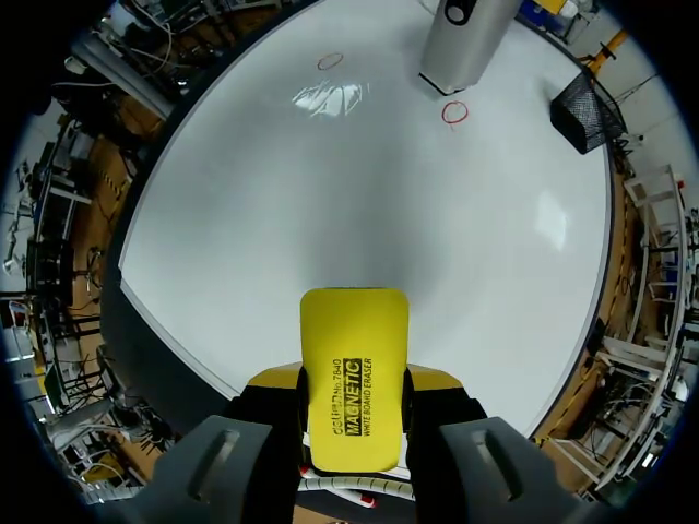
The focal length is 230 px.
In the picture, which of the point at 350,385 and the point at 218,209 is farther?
the point at 218,209

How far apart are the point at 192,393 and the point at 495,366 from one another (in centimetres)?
32.1

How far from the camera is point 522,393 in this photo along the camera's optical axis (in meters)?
0.167

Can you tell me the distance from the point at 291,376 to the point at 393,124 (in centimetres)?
21.2

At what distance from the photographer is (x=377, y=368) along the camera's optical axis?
0.309 feet

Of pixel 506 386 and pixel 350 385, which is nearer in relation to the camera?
pixel 350 385

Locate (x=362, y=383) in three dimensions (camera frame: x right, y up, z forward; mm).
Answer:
(3, -52, 93)

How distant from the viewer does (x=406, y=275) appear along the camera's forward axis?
0.583 feet

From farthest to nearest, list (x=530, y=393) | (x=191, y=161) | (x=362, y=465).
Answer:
1. (x=191, y=161)
2. (x=530, y=393)
3. (x=362, y=465)

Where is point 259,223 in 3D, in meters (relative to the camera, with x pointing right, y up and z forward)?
(-0.083, 0.038, 0.186)

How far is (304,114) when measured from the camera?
0.616 feet

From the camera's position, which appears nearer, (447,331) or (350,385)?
(350,385)

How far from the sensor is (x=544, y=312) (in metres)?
0.169

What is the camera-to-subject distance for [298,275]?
0.597 feet

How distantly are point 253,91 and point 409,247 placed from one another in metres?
0.252

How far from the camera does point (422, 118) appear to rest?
0.597 feet

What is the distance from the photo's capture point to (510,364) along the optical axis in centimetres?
16.9

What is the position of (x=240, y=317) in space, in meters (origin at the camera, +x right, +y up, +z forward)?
(-0.102, -0.044, 0.184)

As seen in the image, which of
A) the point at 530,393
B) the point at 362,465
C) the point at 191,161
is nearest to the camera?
the point at 362,465

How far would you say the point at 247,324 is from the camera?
0.183 metres

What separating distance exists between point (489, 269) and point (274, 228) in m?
0.187

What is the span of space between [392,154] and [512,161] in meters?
0.129
